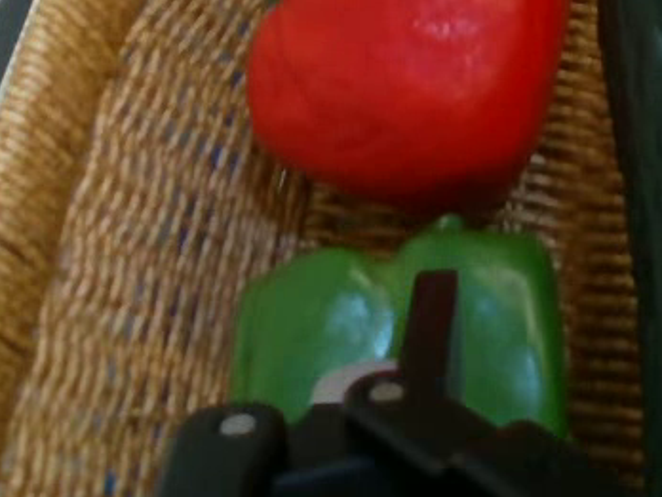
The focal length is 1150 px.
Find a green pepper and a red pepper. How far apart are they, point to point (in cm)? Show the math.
Green pepper: at (326, 313), depth ~ 21.2 cm
Red pepper: at (402, 69), depth ~ 23.1 cm
Gap across the image ~ 4.7 cm
Depth gap = 23.1 - 21.2 = 1.9 cm
Straight-line distance = sqrt(gap across the image**2 + depth gap**2) = sqrt(4.7**2 + 1.9**2) = 5.1 cm
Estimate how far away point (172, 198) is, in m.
0.276
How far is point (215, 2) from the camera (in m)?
0.286
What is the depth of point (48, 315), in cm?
24.3
